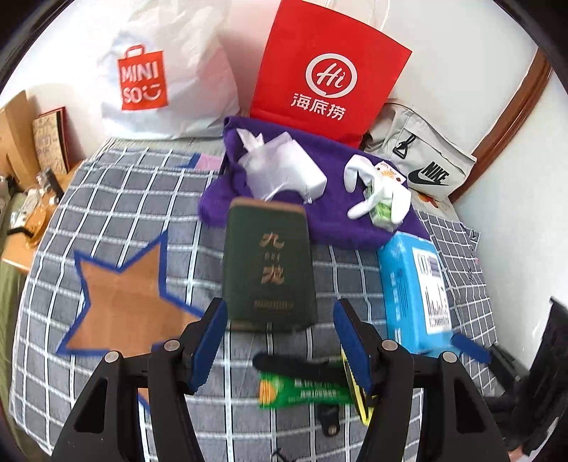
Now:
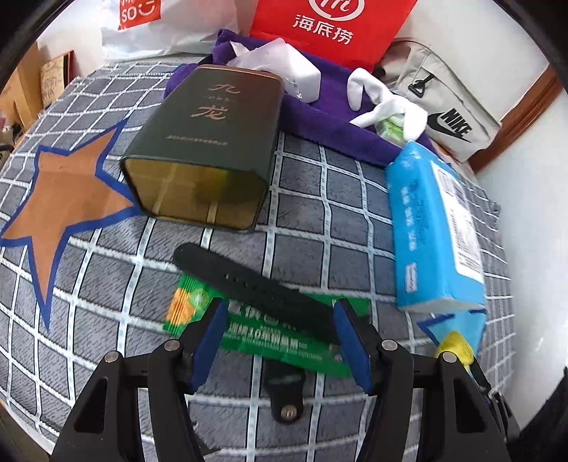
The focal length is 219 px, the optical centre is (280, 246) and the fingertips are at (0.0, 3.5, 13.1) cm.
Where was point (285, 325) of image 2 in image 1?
[326, 384]
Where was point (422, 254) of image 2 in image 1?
[404, 324]
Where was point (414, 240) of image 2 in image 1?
[399, 313]
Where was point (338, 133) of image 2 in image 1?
[344, 237]
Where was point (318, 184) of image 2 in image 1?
[332, 282]
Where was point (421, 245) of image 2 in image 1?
[404, 318]
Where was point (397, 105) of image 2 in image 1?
[386, 192]
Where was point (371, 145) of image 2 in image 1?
[367, 241]
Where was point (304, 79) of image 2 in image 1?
[314, 187]
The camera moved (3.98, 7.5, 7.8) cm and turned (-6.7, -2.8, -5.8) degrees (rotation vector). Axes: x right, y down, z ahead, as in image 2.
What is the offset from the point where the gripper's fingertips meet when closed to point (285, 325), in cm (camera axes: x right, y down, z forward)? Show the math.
In image 1: (326, 384)
Lens distortion: too large to triangulate
Depth by eye: about 12.6 cm
Right of the camera: about 0.3 cm
Down from the camera: about 4.8 cm
From the fingertips = (right, down, depth) - fingertips = (0.3, 4.8, 12.6) - (0.0, 3.5, 13.1) = (0.3, 1.3, -0.5) cm
Between the fingers? maybe
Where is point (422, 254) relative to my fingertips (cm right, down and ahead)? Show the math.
In image 1: (404, 324)
Lens distortion: too large to triangulate
Depth by eye: about 14.3 cm
Right of the camera: about 10.9 cm
Down from the camera: about 0.6 cm
From the fingertips = (right, down, depth) - fingertips = (10.9, 0.6, 14.3) - (0.0, 3.5, 13.1) = (10.9, -2.9, 1.2) cm
Between the fingers? no
